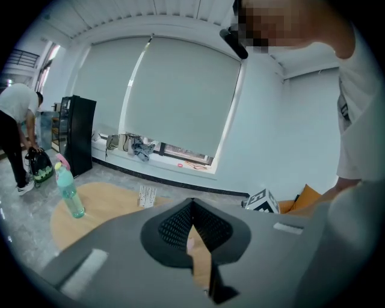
Point (220, 166) is how far from the camera? (Unit: centimetres) No need to be exact. Digits only.
145
What's the camera's distance to point (206, 131)? (Unit: centimetres) No need to be exact. Digits only.
146
What distance separates point (190, 150) from the camera? (Unit: centimetres) No need to be exact. Digits only.
152
What's the z-distance of point (116, 177) from the camera? (Unit: centimetres) No need to be exact. Digits only.
114
